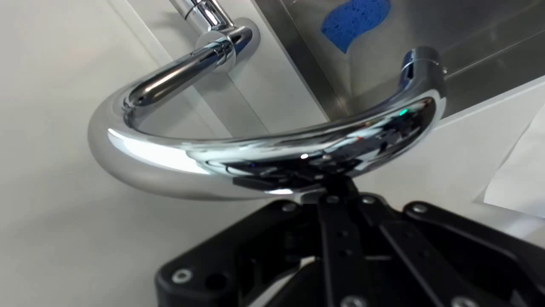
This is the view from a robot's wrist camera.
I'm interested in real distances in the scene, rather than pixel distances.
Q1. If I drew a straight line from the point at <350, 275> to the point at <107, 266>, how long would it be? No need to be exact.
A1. roughly 28cm

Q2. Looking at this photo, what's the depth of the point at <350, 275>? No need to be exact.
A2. roughly 8cm

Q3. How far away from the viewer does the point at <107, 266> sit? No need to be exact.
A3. roughly 28cm

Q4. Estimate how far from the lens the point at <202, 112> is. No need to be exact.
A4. roughly 44cm

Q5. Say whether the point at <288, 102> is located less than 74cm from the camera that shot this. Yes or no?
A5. yes

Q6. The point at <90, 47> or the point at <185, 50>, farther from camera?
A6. the point at <185, 50>

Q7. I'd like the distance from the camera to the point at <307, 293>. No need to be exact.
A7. roughly 8cm

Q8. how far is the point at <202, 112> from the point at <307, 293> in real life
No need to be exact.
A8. roughly 39cm

